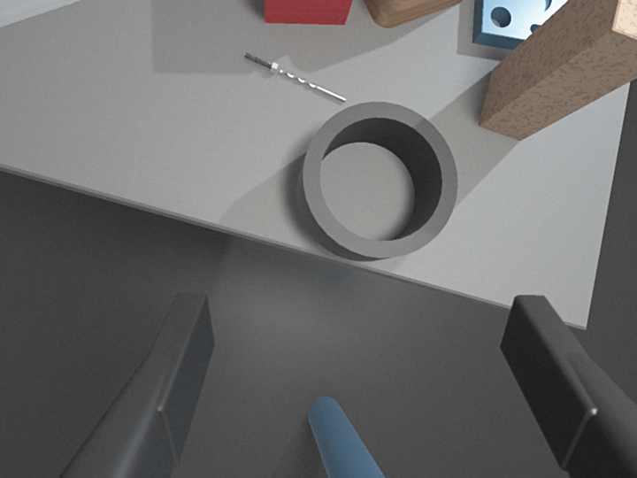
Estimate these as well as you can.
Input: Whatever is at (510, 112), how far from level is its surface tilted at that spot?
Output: 90°
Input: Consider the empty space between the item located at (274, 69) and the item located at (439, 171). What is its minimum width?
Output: 5.8 centimetres
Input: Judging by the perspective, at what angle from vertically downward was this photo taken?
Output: 9°
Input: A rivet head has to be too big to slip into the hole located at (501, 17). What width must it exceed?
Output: 1.7 centimetres
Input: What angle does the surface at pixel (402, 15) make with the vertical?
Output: 0°
